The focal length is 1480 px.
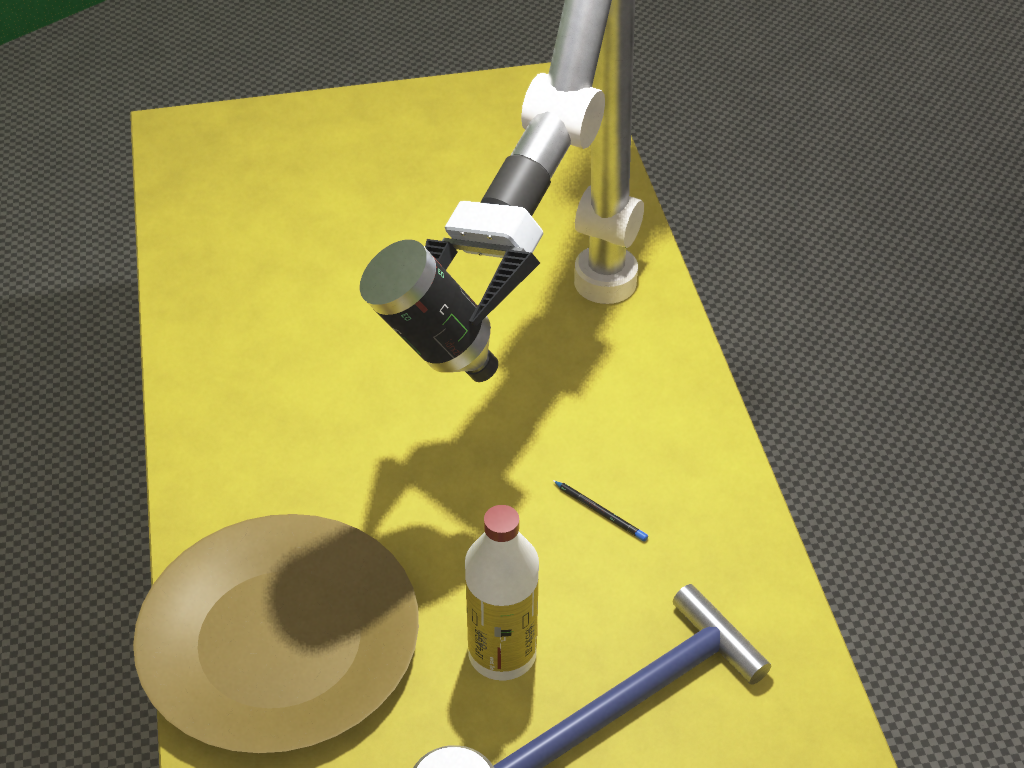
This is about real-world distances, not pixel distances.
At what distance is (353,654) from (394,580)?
0.274ft

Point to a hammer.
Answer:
(649,680)

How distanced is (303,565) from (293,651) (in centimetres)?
9.8

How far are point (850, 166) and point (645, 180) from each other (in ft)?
4.758

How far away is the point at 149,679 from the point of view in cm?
135.4

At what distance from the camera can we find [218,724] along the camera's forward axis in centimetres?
132.9

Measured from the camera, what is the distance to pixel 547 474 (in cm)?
154.9

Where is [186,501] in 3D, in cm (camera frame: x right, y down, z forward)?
(-33.5, 12.1, 152.4)

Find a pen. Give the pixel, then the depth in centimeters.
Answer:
[602, 511], 150.6 centimeters

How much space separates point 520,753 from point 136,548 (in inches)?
53.47

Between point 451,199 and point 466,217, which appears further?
point 451,199

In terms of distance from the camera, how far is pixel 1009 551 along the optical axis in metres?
2.494

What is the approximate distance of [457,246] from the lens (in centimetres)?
136.0

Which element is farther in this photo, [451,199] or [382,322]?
[451,199]

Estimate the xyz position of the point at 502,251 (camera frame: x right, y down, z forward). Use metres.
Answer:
(-0.008, -0.118, 1.320)

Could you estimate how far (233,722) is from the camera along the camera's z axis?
1.334 m

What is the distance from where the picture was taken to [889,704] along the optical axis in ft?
7.519

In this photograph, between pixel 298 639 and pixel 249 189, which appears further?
pixel 249 189

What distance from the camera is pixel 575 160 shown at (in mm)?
1909
